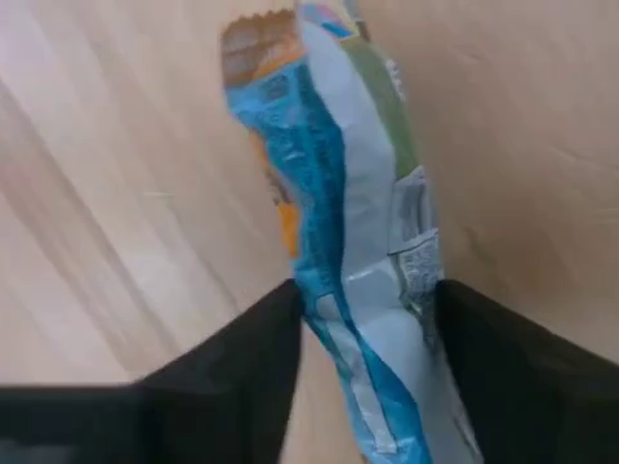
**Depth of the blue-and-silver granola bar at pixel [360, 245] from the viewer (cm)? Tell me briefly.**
About 8.1 centimeters from the camera.

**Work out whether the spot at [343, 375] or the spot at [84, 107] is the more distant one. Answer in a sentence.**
My answer is the spot at [84, 107].

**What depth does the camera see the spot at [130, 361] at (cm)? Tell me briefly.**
13.5 centimeters, roughly.

